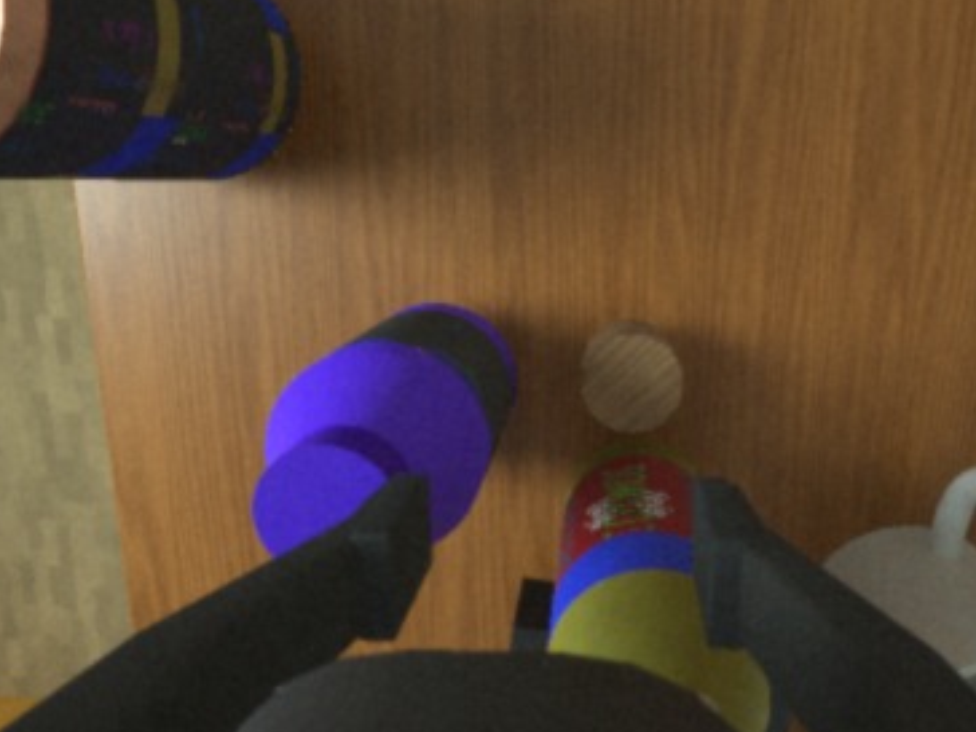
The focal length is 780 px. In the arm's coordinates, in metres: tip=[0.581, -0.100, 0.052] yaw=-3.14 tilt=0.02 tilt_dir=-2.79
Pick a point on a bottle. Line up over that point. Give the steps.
Bottle: at (644, 580)
Going straight down, the gripper lands at: (578, 382)
Error right in the image: about 0.018 m
Error up in the image: about -0.020 m
Image right, in the arm's axes = (cos(yaw), sin(yaw)) = (cos(-3.14), sin(-3.14)) = (-1.000, -0.002)
Image up, in the arm's axes = (-sin(yaw), cos(yaw)) = (0.002, -1.000)
Move = error right * image right + error up * image up = 0.018 * (-1.000, -0.002) + (-0.020) * (0.002, -1.000) = (-0.018, 0.020) m
Target = tip + move = (0.581, -0.100) + (-0.018, 0.020) = (0.563, -0.080) m
Distance to move = sqrt((-0.018)^2 + 0.020^2) = 0.027 m
Lined up before moving (within 0.02 m)? 0.027 >= 0.02, so no
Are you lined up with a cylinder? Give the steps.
Cylinder: at (631, 376)
Going straight down, the gripper lands at: (578, 382)
Error right in the image: about 0.017 m
Error up in the image: about 0.009 m
Image right, in the arm's axes = (cos(yaw), sin(yaw)) = (cos(-3.14), sin(-3.14)) = (-1.000, -0.002)
Image up, in the arm's axes = (-sin(yaw), cos(yaw)) = (0.002, -1.000)
Move = error right * image right + error up * image up = 0.017 * (-1.000, -0.002) + 0.009 * (0.002, -1.000) = (-0.017, -0.009) m
Target = tip + move = (0.581, -0.100) + (-0.017, -0.009) = (0.564, -0.109) m
Distance to move = sqrt((-0.017)^2 + (-0.009)^2) = 0.019 m
Lined up (within 0.02 m)? 0.019 < 0.02, so yes
